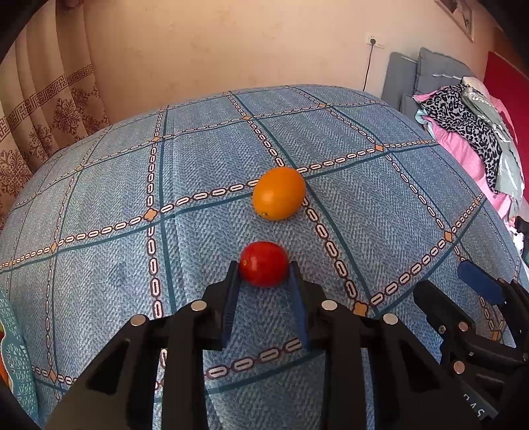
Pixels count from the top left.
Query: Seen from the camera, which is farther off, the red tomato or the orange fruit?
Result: the orange fruit
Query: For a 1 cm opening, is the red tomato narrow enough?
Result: no
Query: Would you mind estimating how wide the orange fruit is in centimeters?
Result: 3.4 cm
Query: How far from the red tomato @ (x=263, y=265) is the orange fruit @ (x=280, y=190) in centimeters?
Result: 5.2 cm
